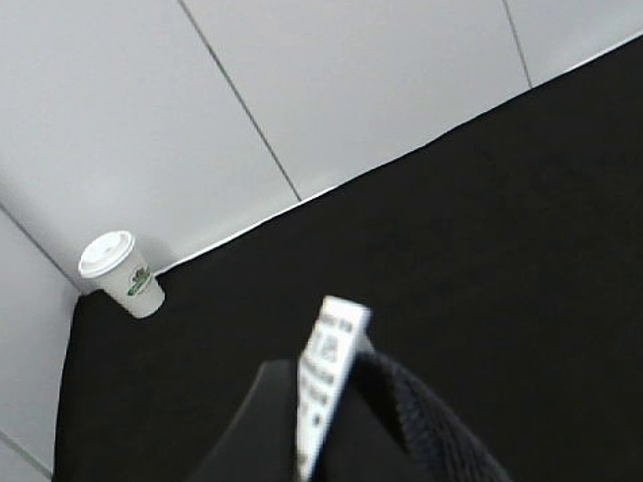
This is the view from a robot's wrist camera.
- If you measured from the camera, would point (269, 475) or point (177, 297) be closer?
- point (269, 475)
- How far off is point (177, 297) from point (401, 290)? No need to be exact. Don't use digits.
- thirty-seven centimetres
- How far apart, point to point, are point (545, 89) and point (269, 475)? No need to be exact. Don't use digits.
- one hundred one centimetres
- For the log: distance between point (116, 250) and point (549, 350)? No need to be exact. Don't use digits.
- sixty centimetres
- In this picture, how far from the camera is point (89, 266)? No need to be exact. Don't use digits.
- ninety-five centimetres
- camera to point (549, 350) distance pls
No need to be exact. Don't use digits.
- sixty-six centimetres
- Which is nearer to the camera, would you say: point (545, 89) or point (401, 290)?
- point (401, 290)
- How far off is point (116, 250) from whoever took this picture? No need to be exact. Don't use digits.
- ninety-six centimetres
